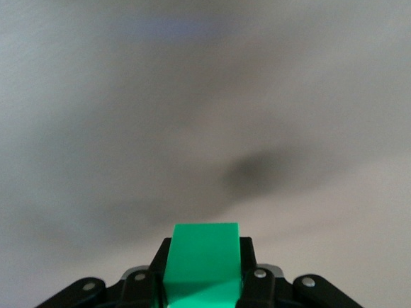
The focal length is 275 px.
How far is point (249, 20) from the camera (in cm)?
12.6
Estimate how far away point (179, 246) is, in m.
0.135
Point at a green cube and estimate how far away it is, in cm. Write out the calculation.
Pixel: (205, 262)
Opposite edges: (164, 271), (241, 271)
Apparent span = 241 - 164 = 77 px
Real span ≈ 3.4 cm
Distance from the camera = focal length * real span / apparent span = 275 * 3.4 / 77 = 12.1 cm
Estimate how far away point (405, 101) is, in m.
0.153
